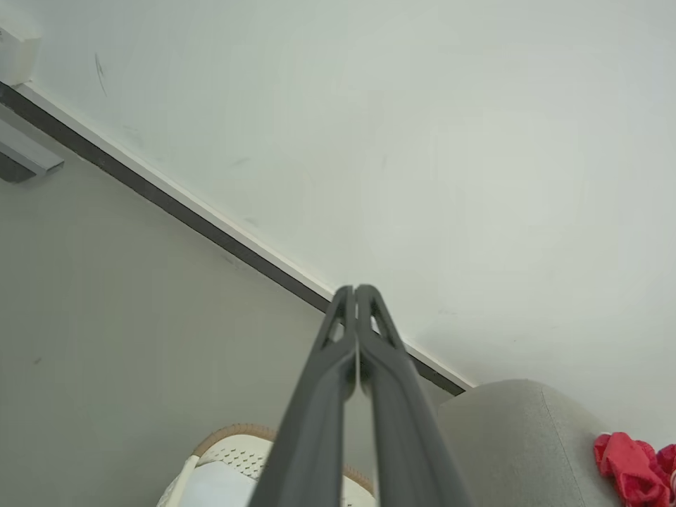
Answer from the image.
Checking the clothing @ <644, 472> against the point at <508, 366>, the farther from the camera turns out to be the point at <508, 366>.
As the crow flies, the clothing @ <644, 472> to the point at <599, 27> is 633 mm.
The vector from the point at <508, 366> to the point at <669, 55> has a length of 727 mm.
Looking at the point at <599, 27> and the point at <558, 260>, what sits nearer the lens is the point at <599, 27>.
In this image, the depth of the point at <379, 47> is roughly 525 mm.
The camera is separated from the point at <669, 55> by 478 mm.
